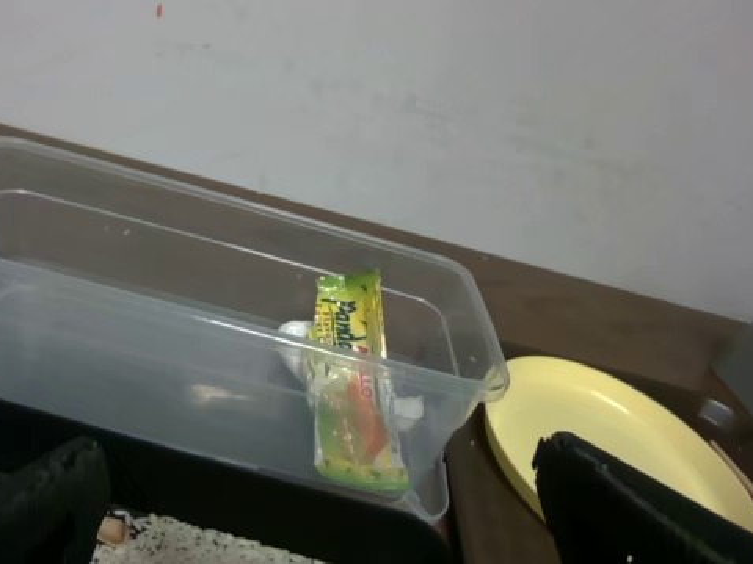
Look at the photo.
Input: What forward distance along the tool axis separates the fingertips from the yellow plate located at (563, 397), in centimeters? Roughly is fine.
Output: 25
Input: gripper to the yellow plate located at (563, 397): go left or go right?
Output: right
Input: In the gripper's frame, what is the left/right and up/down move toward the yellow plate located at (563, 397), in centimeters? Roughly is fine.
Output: right: 20 / down: 19
